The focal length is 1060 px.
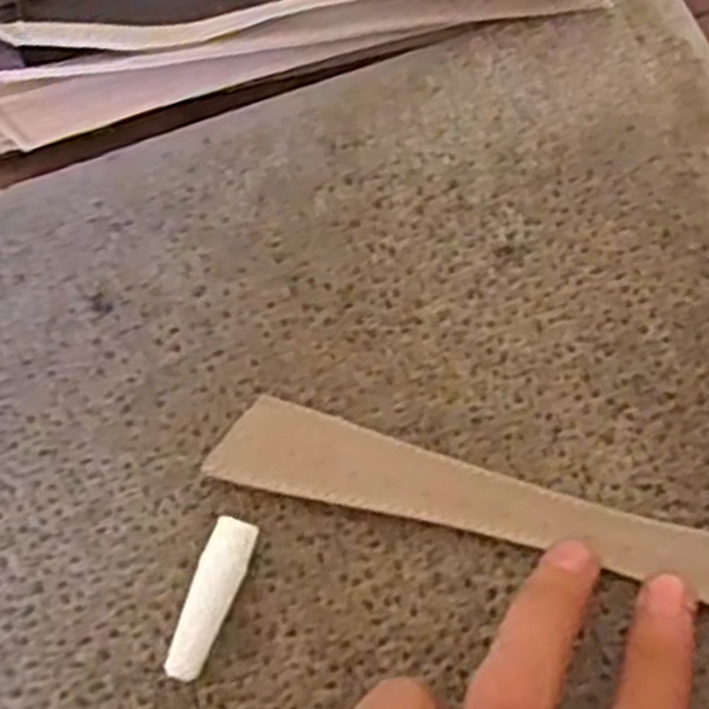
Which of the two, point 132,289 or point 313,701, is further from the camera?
point 132,289

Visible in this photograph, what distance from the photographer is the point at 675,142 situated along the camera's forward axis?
30.7 centimetres

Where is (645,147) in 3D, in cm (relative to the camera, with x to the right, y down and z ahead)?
(8.8, -6.2, 30.8)

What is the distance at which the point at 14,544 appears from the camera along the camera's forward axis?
287mm

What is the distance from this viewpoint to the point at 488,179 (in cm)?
30.9

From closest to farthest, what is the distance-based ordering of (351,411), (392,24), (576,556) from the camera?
1. (576,556)
2. (351,411)
3. (392,24)

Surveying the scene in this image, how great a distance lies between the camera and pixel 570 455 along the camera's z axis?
0.282 metres

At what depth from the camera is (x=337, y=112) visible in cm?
32.0

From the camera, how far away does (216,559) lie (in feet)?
0.898

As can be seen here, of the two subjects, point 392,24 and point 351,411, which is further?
point 392,24

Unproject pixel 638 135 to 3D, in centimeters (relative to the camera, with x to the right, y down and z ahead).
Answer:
(8.6, -6.6, 30.9)

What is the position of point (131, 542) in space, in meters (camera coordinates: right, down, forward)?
(-0.055, 0.046, 0.286)

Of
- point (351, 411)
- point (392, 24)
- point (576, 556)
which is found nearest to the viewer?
point (576, 556)

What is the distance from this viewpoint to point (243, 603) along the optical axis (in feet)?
0.914

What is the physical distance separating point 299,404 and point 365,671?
68mm

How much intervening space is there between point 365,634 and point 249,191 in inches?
5.00

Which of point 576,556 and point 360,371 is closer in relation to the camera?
point 576,556

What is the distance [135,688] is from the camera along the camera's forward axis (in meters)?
0.275

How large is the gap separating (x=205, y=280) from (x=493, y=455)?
9.4 cm

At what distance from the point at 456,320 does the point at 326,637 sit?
0.088 metres

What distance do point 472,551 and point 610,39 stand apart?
0.538 ft

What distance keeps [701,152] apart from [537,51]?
2.39 inches

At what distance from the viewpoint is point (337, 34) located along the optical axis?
0.320 metres
